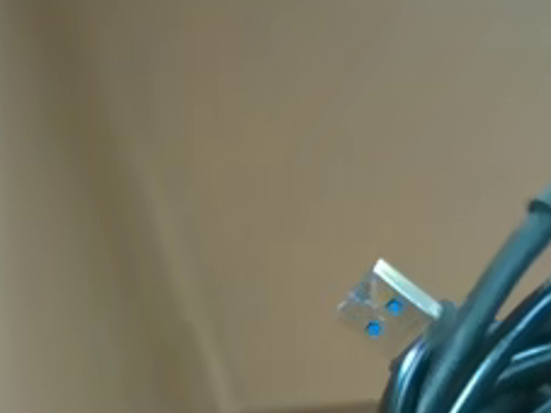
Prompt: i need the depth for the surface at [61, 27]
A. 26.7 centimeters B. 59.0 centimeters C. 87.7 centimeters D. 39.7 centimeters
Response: C

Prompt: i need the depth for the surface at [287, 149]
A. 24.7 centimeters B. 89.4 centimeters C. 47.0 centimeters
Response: B

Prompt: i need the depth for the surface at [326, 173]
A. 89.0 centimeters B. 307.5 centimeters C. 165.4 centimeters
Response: A

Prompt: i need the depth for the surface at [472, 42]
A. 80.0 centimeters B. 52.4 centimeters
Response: A

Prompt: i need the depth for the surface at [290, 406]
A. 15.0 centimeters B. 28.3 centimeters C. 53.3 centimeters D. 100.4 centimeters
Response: D

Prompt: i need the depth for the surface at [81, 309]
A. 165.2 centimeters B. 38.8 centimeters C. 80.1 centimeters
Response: C

